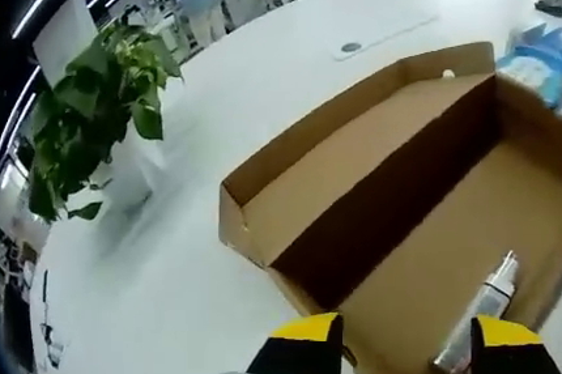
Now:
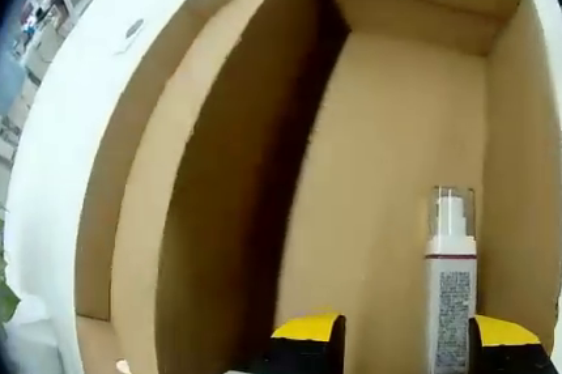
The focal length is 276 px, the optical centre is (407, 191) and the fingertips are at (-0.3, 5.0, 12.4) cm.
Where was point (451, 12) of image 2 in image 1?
out of view
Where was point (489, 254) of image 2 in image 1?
[519, 305]
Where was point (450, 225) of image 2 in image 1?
[504, 273]
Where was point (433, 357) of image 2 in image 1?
[450, 341]
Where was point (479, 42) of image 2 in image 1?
out of view
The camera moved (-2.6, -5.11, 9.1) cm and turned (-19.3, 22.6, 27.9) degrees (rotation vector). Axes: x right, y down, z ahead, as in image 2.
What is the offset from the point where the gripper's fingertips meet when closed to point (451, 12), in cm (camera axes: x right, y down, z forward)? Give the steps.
In image 1: out of view, so can't triangulate
Estimated depth: about 17.5 cm
Right of the camera: about 3.3 cm
Down from the camera: about -13.5 cm
Offset = (right, down, depth) - fingertips = (3.3, -13.5, 17.5) - (-0.3, 5.0, 12.4) = (3.6, -18.5, 5.1) cm
Would the fingertips close on that exact spot? no
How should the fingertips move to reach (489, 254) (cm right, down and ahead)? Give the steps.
In image 1: (519, 305)
Lens distortion: noticeable, but triangulation still works here
Without the rotation = (519, 305) rotated by (19.3, -22.6, -27.9) degrees = (418, 172)
Shift in y = 172 - 254 = -82 px
Pixels from centre = 172 - 191 = -19 px
Depth = (focal length * move down - pixels from centre * move ahead) / shift = (276 * (-5.11) - (-19) * 9.1) / (-82) = (-1410.36 - (-172.9)) / (-82) = -1237.46 / (-82) = 15.1 cm
Right of the camera: about 4.7 cm
Down from the camera: about 3.6 cm
Offset = (right, down, depth) - fingertips = (4.7, 3.6, 15.1) - (-0.3, 5.0, 12.4) = (5.0, -1.4, 2.7) cm
Would the fingertips close on that exact spot? no
